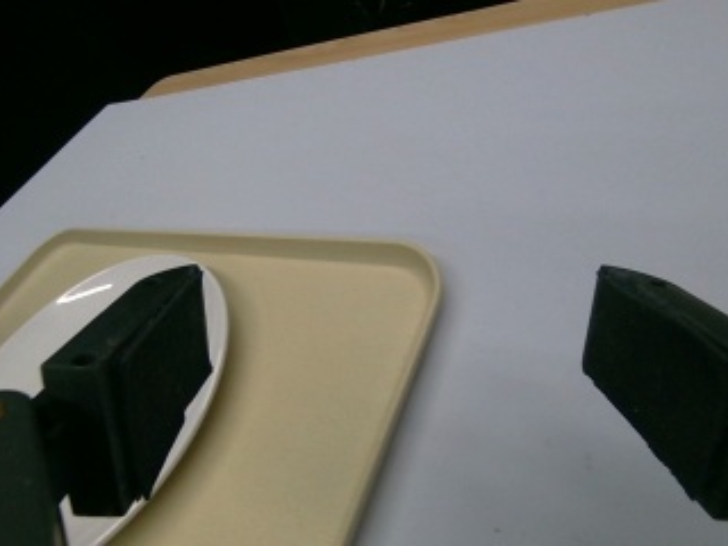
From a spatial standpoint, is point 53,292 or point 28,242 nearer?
point 53,292

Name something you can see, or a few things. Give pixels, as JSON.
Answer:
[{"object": "plate", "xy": [217, 331]}]

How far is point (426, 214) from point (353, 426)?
13.0cm

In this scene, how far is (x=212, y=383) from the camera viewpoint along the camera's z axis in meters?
0.252

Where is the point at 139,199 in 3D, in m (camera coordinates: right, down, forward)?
(-0.199, -0.066, 0.434)

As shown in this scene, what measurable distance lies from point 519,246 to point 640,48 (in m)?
0.175

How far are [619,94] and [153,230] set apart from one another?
0.324 metres

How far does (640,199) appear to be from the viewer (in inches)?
9.31

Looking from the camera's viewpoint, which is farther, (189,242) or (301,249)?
(189,242)

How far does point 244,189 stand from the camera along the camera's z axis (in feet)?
1.238

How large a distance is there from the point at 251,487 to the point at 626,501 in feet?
0.468

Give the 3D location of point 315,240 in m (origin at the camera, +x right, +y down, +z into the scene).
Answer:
(-0.028, -0.019, 0.282)

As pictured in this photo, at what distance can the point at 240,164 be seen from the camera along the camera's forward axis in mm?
408

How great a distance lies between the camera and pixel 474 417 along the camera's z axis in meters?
0.194

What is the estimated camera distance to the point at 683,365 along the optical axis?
74mm

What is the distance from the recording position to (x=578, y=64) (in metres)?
0.325

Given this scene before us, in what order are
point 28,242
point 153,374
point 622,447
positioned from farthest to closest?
point 28,242, point 622,447, point 153,374

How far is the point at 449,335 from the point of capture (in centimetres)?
22.4
